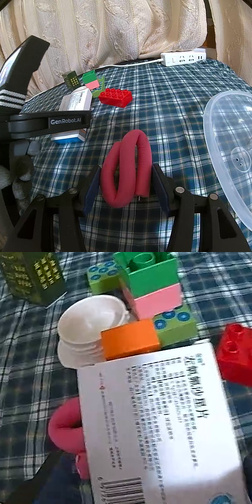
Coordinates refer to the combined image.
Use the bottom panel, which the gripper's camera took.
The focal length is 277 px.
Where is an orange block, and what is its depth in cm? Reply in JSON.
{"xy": [130, 340], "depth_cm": 15.4}
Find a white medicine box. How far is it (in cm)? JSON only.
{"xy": [162, 457], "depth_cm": 10.3}
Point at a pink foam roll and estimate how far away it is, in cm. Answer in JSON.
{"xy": [67, 430], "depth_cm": 14.2}
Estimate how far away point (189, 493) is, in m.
0.096
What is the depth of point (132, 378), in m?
0.117
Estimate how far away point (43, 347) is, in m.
0.206
